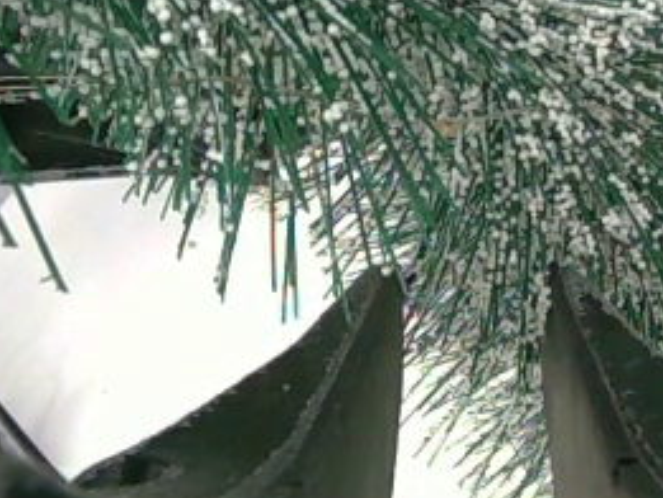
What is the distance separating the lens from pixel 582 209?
0.136 m

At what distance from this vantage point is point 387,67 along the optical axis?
108 mm

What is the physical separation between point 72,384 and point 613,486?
1.966ft

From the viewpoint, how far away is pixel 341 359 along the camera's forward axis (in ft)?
0.346

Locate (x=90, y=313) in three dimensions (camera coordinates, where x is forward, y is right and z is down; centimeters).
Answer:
(66.5, -15.1, 4.0)

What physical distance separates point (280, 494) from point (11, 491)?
0.117ft

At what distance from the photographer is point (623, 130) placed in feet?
0.426

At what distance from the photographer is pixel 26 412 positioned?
2.130ft

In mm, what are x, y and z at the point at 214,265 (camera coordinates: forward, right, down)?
(624, -69, 9)

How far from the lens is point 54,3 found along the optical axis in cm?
9.6

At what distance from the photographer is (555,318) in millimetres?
122

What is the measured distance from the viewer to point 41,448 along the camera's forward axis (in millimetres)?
625

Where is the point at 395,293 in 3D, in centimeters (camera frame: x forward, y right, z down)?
(13.4, 0.9, 0.6)

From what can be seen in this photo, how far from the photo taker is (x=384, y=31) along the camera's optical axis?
111mm
